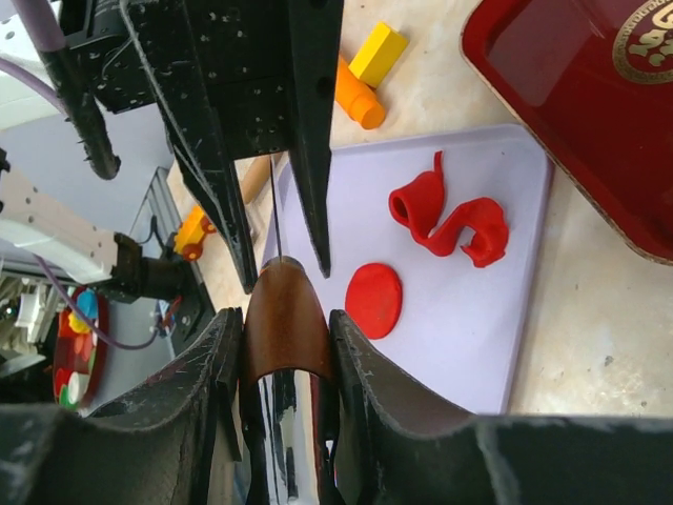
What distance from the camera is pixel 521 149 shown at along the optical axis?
12.65 inches

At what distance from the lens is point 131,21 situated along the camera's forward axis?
14.9 centimetres

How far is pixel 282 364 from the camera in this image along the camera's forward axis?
0.355ft

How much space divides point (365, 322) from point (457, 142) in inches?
6.47

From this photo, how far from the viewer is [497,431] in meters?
0.034

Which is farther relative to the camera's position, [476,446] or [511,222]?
[511,222]

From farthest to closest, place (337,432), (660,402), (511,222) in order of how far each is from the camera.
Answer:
(511,222)
(660,402)
(337,432)

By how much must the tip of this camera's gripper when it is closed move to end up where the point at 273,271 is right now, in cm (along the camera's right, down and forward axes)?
(-0.6, -1.5, 0.6)

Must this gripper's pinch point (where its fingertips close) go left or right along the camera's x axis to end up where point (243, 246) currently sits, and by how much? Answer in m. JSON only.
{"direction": "left", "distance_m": 0.025}

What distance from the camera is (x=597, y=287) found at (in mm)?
273

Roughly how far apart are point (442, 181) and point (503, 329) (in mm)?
124

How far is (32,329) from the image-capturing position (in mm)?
1452

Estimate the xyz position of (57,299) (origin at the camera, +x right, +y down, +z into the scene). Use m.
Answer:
(-0.941, 0.158, 1.454)

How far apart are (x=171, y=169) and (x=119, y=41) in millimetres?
724

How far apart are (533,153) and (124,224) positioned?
33.78 inches

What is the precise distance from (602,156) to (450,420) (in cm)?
26.9

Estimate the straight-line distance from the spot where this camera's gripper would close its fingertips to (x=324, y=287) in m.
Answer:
0.299

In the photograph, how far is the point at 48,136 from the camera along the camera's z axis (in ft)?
2.516

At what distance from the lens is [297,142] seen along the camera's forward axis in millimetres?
194

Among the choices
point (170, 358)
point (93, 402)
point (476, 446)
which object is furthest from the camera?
point (93, 402)

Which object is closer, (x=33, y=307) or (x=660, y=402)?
(x=660, y=402)

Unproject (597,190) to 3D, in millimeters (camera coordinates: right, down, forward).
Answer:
(153, -36, 278)

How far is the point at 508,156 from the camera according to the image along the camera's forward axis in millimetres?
328

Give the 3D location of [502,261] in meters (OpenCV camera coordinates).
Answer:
(0.111, 0.006, 0.316)

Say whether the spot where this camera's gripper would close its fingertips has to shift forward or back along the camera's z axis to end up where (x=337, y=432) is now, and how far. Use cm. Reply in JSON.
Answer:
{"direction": "back", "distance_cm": 4.4}

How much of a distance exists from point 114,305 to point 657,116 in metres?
0.965

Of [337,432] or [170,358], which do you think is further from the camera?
[170,358]
